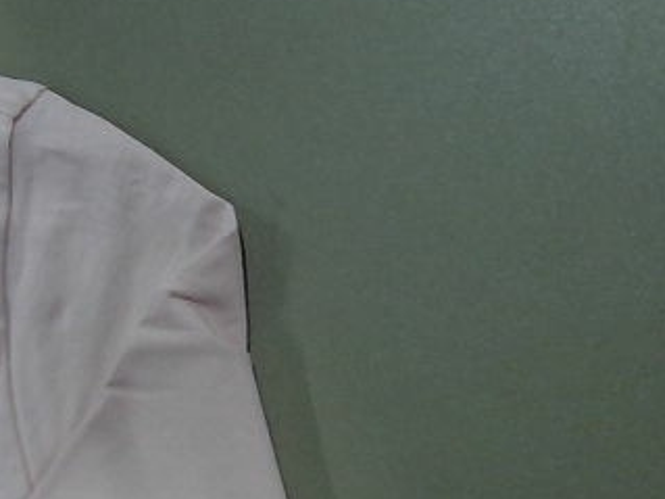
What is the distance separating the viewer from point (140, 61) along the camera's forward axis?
26.1 cm

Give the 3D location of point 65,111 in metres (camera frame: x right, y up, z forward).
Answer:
(-0.072, 0.037, 0.262)

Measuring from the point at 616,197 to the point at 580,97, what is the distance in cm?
2.6

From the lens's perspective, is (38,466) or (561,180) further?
(38,466)

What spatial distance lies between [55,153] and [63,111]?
0.012 m

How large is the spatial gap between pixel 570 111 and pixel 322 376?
8.8 centimetres

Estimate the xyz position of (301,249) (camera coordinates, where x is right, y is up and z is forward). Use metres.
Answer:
(-0.008, 0.000, 0.244)

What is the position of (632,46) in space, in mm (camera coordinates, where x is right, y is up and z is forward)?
(71, 48, 230)

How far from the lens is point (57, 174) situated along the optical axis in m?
0.261

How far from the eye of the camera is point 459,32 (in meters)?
0.241

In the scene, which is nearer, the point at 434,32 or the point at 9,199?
the point at 434,32

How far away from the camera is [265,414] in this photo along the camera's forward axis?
0.241 m

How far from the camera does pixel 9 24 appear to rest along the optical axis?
0.895 feet

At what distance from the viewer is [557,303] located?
227 millimetres

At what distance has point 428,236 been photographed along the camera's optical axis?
0.775 feet

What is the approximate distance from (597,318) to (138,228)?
11.8cm

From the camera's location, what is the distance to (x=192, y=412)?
0.785 ft

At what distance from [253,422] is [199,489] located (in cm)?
2.2

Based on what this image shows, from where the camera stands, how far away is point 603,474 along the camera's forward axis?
21.9 centimetres

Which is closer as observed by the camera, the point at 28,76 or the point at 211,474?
the point at 211,474

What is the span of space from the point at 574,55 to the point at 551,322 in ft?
0.211
